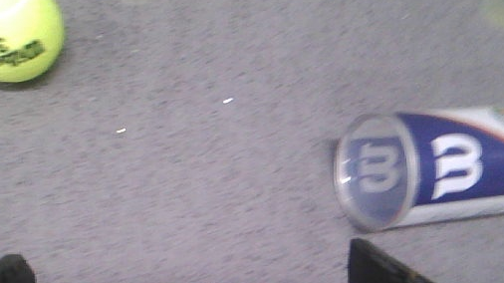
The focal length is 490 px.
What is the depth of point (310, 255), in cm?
32.2
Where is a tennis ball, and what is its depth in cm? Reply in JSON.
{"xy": [6, 30], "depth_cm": 29.4}
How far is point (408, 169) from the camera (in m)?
0.29
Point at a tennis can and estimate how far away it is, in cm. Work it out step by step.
Pixel: (408, 168)
Opposite edges: (419, 111), (427, 222)
Size in pixels = √((427 − 419)² + (222 − 111)²) = 111 px
Real size ≈ 6.9 cm
Depth = focal length × real size / size in pixels = 490 × 6.9 / 111 = 30.5 cm
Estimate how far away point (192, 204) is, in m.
0.32
